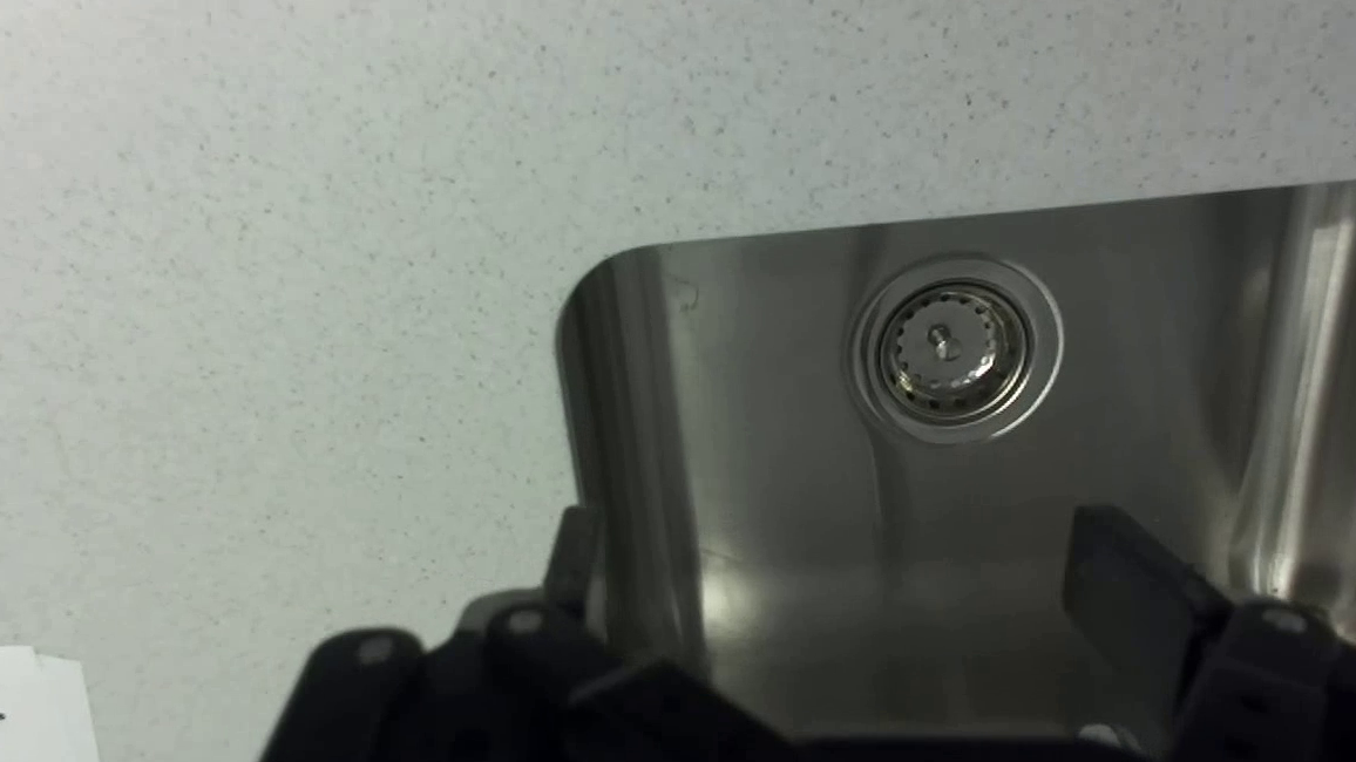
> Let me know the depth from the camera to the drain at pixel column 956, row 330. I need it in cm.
Approximately 50.9cm.
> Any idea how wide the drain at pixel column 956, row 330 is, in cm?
Something like 11.7cm.
